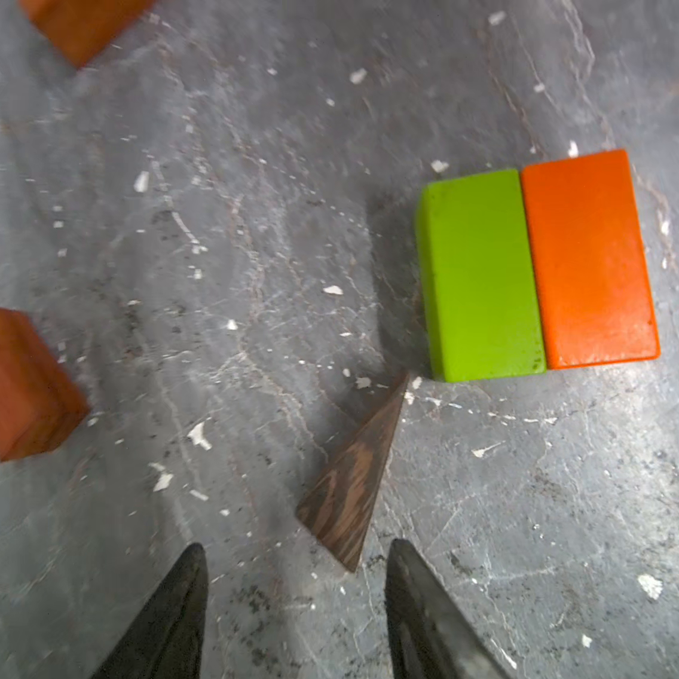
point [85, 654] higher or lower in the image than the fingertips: Lower.
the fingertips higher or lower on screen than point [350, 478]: Lower.
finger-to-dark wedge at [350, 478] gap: 0.036 meters.
